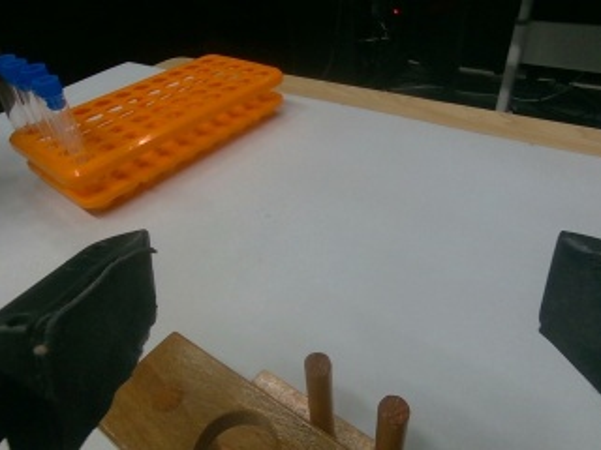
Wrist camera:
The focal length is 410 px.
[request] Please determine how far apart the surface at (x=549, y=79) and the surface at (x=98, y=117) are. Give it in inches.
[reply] 79.7 in
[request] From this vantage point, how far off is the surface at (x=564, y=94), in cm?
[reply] 175.1 cm
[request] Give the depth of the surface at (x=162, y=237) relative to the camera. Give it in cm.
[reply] 31.3 cm
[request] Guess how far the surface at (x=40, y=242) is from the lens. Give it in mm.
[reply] 320 mm
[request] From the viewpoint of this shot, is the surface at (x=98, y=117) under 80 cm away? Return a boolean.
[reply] true
